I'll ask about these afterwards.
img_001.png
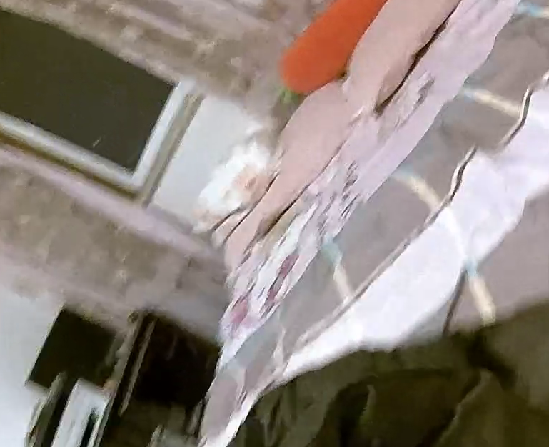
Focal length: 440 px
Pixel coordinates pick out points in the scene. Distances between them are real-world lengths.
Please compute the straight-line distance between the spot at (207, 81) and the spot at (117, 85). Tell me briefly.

About 41 cm, straight-line.

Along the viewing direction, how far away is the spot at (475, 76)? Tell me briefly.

66 cm from the camera.

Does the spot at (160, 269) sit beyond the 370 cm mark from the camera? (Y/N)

N.

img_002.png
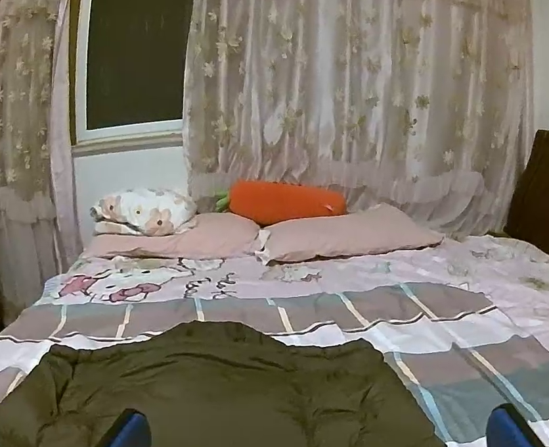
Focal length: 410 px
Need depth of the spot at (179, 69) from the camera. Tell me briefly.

Close to 175 cm.

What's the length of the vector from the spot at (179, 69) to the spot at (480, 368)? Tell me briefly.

169 cm or so.

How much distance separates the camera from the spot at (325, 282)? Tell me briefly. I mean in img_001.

About 78 cm from the camera.

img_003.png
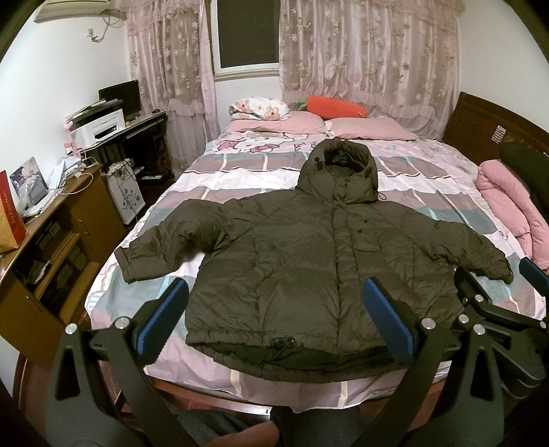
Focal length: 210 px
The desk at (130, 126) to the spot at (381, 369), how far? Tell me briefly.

Roughly 179 cm.

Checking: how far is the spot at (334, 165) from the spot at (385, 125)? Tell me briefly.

Straight line: 88 cm.

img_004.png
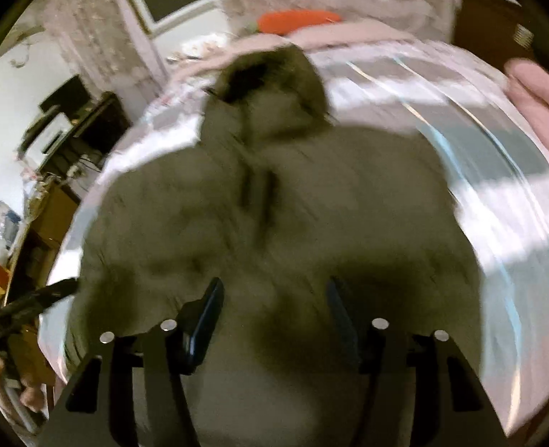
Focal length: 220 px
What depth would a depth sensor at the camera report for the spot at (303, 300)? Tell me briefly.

Close to 21 cm.

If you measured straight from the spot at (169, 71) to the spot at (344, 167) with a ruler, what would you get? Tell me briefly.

~165 cm

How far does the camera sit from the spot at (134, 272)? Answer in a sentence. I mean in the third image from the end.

I'd say 130 cm.

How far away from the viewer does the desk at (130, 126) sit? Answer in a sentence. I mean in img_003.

That's 117 cm.

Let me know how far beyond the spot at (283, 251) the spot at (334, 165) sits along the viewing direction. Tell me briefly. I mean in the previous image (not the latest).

by 35 cm

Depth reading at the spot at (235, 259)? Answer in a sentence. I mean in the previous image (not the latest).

It's 44 cm away.

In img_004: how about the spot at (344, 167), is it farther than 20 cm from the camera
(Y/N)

Y.

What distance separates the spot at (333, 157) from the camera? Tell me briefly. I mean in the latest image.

Roughly 29 cm from the viewpoint.

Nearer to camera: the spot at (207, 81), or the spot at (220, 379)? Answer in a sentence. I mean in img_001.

The spot at (220, 379) is nearer.

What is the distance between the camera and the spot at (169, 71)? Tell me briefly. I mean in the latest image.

121 cm.

